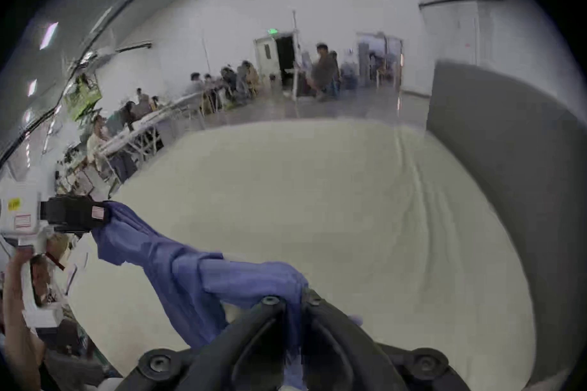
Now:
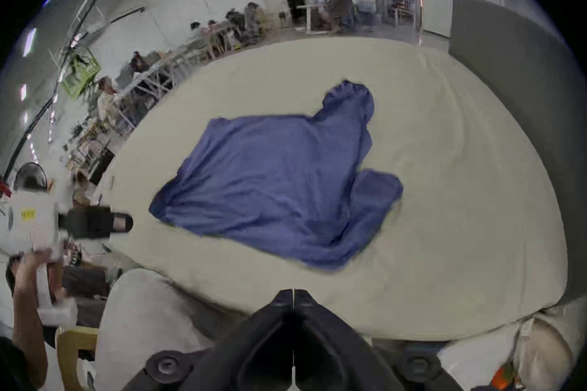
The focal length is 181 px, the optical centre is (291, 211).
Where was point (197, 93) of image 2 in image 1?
[167, 183]
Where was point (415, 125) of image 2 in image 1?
[368, 277]
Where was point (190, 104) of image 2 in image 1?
[158, 198]
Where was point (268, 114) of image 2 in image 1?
[219, 250]
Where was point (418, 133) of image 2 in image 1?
[368, 290]
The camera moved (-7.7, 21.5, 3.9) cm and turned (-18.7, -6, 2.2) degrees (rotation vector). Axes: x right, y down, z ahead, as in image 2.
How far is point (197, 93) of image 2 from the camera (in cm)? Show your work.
Match in image 1: (167, 183)
Lens distortion: too large to triangulate
Depth ≈ 68.1 cm
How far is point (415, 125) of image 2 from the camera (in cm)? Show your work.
Match in image 1: (368, 277)
Lens distortion: too large to triangulate
Depth ≈ 32.0 cm
